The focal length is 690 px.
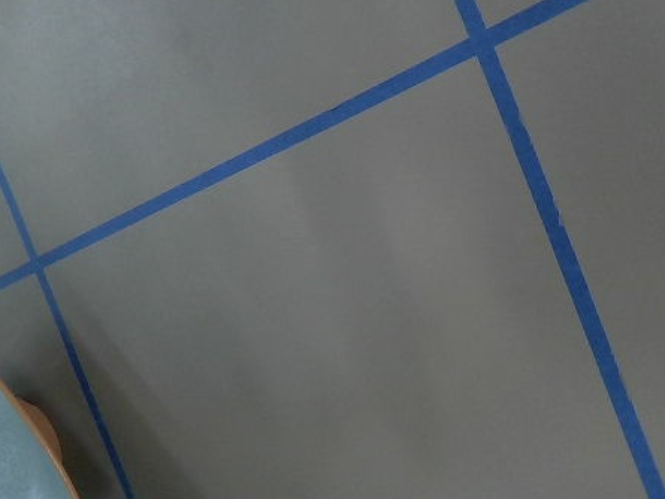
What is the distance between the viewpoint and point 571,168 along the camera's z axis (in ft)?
1.146

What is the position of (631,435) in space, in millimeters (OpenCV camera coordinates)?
(159, 99, 365)

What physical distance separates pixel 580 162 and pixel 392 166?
10.5 cm

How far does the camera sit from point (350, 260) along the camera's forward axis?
424mm

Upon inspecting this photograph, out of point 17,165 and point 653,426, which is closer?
point 653,426

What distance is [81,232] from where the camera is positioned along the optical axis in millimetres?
533

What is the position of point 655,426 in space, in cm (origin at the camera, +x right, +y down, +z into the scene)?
(16.9, 9.3, 35.8)

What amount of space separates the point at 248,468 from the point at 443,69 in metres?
0.313

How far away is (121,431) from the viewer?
1.839 feet

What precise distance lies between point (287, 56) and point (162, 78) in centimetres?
10.0

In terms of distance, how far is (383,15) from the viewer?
37.9cm

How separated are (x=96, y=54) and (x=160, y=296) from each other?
0.178 metres

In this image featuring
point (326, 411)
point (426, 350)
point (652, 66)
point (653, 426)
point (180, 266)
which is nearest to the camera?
point (652, 66)

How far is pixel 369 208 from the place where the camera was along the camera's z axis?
41.0 centimetres

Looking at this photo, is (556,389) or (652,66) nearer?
(652,66)

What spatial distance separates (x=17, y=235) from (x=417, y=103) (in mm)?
365

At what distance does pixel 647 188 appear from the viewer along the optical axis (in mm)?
334

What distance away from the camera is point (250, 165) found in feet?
1.461

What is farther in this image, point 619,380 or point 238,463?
point 238,463

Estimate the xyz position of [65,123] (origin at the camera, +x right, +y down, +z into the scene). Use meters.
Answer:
(-0.199, -0.094, 0.516)

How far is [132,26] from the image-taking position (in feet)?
1.528

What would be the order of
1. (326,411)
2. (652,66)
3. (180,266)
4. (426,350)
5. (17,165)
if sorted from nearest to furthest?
(652,66) → (426,350) → (326,411) → (180,266) → (17,165)

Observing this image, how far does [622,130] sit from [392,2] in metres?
0.141
